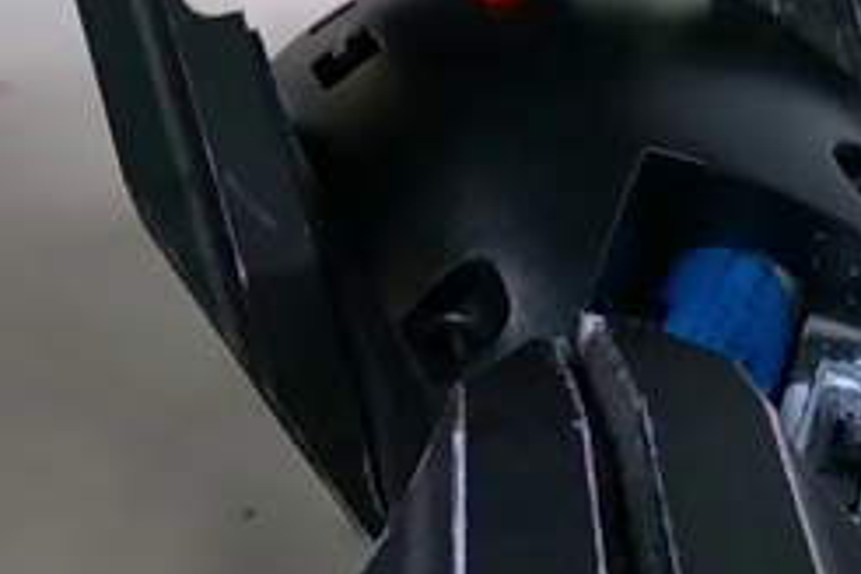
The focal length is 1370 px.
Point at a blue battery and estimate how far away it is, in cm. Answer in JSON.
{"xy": [729, 302], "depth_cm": 12.2}
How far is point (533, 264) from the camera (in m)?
0.12
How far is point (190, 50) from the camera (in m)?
0.13
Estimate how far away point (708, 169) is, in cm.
12.6
